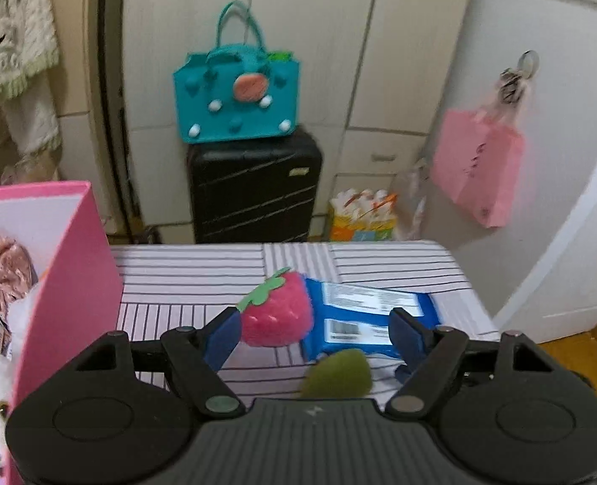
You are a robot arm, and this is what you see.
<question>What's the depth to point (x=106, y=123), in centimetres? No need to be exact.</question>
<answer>59</answer>
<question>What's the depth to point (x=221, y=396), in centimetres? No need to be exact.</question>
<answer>6</answer>
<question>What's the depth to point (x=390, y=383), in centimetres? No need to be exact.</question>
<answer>23</answer>
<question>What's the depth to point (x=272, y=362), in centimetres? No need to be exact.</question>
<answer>23</answer>
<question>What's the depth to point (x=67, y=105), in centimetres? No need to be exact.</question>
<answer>78</answer>
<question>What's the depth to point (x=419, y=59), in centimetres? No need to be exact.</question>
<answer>86</answer>
